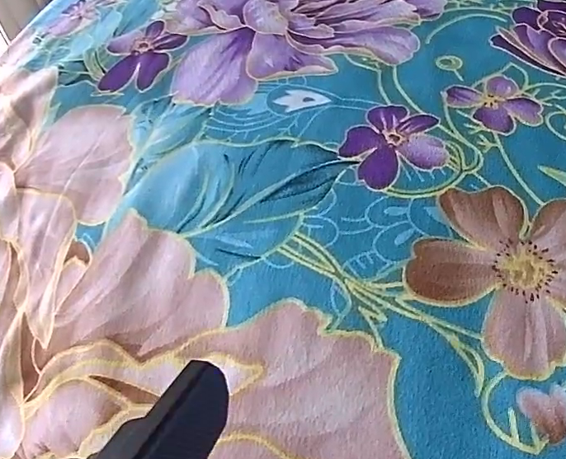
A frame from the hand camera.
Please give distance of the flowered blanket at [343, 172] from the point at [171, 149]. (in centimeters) 9.6 cm
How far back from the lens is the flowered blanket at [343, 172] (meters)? 0.207 m
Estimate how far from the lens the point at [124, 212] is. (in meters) 0.235 m
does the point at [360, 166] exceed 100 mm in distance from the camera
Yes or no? Yes
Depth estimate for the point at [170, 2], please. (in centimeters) 37.0 cm
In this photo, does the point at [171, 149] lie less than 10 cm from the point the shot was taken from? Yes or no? No
